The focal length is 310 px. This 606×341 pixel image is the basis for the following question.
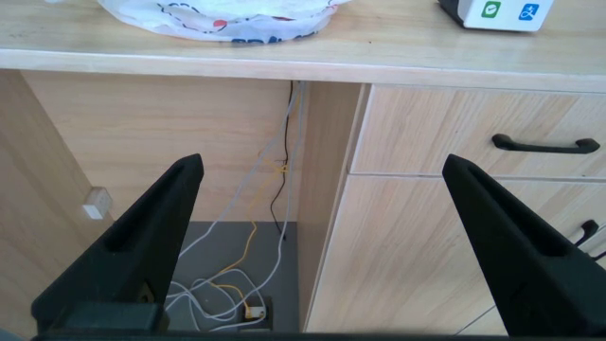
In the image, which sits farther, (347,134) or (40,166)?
(40,166)

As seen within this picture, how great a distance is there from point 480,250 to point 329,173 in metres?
0.399

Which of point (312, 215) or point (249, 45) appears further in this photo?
point (312, 215)

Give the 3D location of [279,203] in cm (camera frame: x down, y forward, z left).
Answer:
(8.8, 115.8, 7.2)

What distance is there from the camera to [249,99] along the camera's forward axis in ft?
2.768

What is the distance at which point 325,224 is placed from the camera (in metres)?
0.516

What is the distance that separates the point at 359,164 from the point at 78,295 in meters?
0.338

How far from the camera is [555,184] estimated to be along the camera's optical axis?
414mm

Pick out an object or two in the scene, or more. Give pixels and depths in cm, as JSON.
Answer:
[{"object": "counter", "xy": [380, 57], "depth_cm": 30.5}]

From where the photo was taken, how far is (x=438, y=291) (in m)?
0.658

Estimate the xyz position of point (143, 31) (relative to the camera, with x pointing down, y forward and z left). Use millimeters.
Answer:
(-146, 307, 153)

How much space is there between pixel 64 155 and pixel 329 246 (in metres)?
0.888

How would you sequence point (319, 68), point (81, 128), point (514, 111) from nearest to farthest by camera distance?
point (319, 68) → point (514, 111) → point (81, 128)

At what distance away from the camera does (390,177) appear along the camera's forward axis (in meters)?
0.400

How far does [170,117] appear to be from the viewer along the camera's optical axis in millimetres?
890

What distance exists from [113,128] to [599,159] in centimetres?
106.5

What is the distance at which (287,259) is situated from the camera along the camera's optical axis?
1.150 m

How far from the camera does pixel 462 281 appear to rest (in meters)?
0.626
